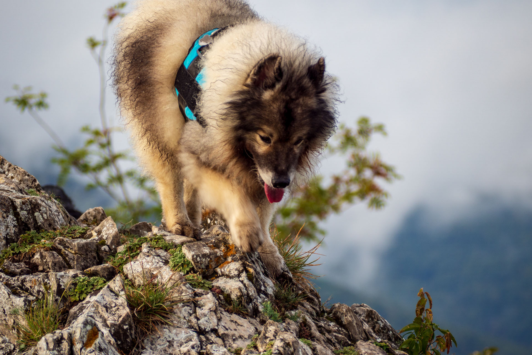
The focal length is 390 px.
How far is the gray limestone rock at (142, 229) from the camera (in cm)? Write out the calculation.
Edges: (128, 230), (152, 227)
Physical size ≈ 31.1 cm
Size in the image = √((152 - 128)² + (230 - 227)²) = 24 px
Depth = focal length × physical size / size in the image = 390 × 31.1 / 24 = 505.4 cm
